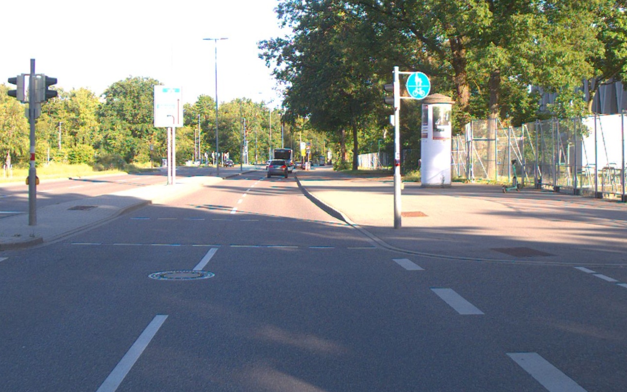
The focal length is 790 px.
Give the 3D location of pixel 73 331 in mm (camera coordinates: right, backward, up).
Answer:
(-2109, -6943, -1137)

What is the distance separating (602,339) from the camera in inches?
265

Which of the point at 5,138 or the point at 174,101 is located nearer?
the point at 174,101

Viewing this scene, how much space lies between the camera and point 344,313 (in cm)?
781

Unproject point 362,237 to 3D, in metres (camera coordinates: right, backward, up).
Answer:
(0.99, -16.13, -0.81)

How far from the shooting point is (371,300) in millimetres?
8477

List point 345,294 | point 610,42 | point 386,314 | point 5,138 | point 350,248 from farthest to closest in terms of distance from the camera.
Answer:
point 5,138 → point 610,42 → point 350,248 → point 345,294 → point 386,314

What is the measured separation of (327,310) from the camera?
803 centimetres

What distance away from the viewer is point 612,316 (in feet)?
25.0

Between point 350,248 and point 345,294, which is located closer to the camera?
point 345,294

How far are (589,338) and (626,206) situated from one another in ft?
56.4

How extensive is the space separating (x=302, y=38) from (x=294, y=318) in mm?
60735

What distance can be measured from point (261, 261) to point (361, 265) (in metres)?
1.60

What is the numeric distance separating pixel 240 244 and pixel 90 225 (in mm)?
5393

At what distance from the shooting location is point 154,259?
39.0 ft

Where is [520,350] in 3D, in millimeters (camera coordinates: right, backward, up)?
(1679, -6496, -1189)

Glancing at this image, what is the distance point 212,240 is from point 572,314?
8381 mm

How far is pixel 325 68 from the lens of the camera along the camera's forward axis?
68.1 metres

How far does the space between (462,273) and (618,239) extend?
478 centimetres

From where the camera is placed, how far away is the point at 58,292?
8.96 m

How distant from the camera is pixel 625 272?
1049 cm

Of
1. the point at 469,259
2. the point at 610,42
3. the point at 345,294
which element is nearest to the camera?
the point at 345,294

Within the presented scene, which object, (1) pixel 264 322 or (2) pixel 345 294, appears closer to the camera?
(1) pixel 264 322
